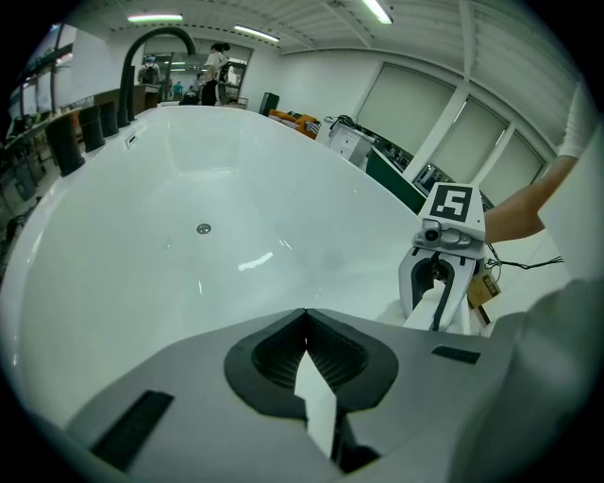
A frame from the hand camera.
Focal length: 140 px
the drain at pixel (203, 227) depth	58.7 cm
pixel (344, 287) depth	50.1 cm
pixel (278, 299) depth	50.9 cm
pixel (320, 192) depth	53.4 cm
